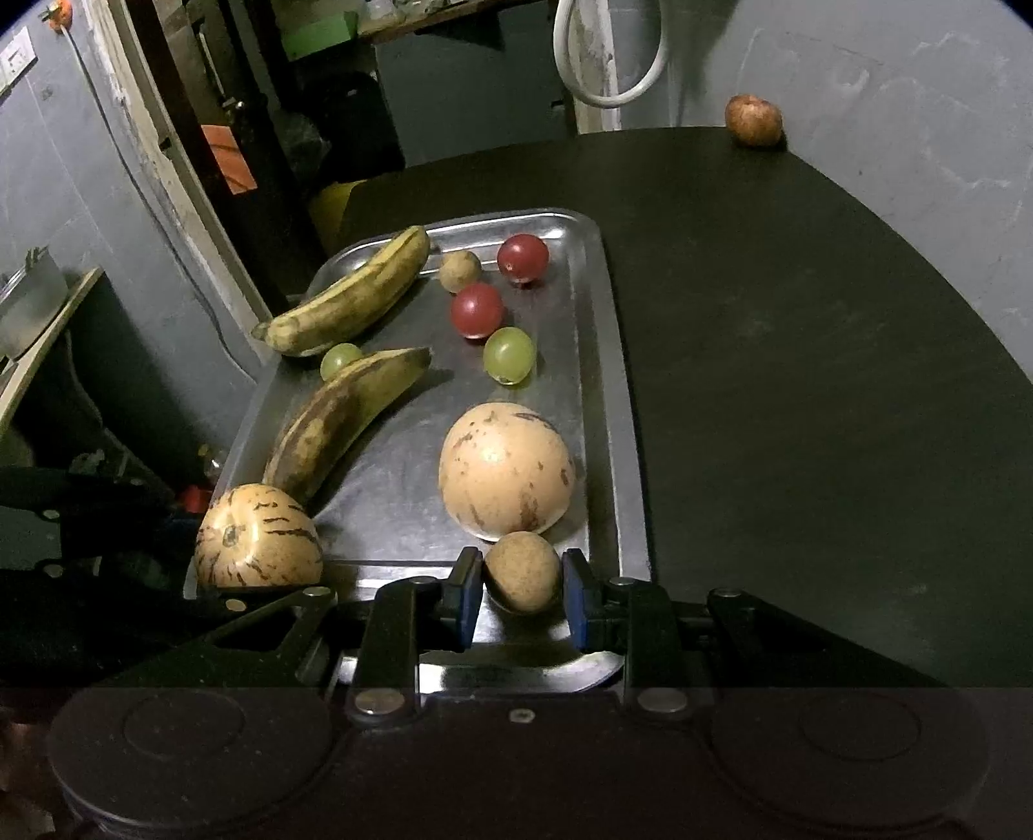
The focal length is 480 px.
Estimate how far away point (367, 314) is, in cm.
27.9
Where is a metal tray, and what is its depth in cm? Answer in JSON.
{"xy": [614, 401], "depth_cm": 21.1}
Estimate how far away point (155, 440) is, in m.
0.989
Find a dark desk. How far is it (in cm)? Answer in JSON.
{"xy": [807, 388], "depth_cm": 21.9}
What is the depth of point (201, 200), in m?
0.651
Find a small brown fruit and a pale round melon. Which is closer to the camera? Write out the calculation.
Small brown fruit: pixel (521, 572), depth ~ 13.0 cm
Pale round melon: pixel (505, 470), depth ~ 16.3 cm
Depths: 13.0 < 16.3
Closer: small brown fruit
